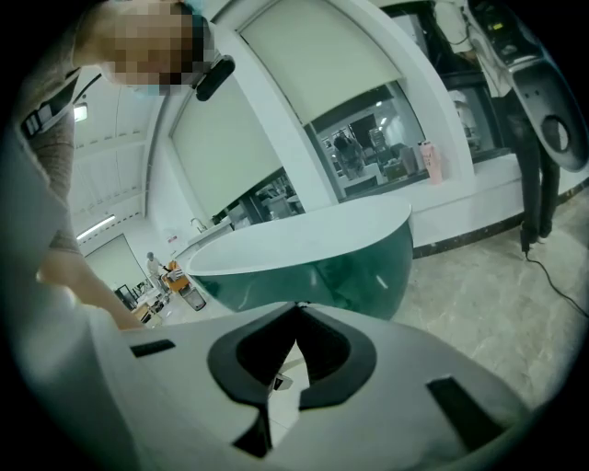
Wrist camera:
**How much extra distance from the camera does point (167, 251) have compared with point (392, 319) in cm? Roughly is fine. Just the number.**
313

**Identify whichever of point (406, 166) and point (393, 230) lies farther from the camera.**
point (406, 166)

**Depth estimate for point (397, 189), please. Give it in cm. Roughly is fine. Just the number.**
85

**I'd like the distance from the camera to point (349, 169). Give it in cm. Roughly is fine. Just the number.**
105

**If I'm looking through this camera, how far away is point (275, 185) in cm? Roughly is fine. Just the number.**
153

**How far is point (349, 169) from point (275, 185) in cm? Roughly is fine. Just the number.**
82

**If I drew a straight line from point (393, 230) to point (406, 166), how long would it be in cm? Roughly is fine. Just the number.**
98

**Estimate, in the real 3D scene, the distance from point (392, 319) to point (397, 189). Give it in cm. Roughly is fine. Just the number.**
84

